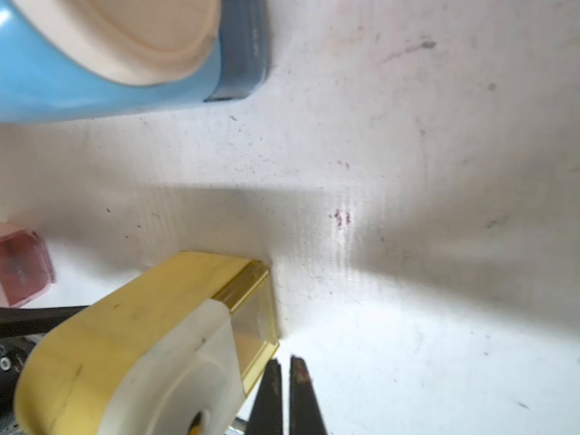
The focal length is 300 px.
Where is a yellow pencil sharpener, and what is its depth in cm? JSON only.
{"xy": [137, 382], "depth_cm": 8.8}
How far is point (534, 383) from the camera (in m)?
0.105
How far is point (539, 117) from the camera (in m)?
0.083
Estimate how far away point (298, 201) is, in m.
0.123
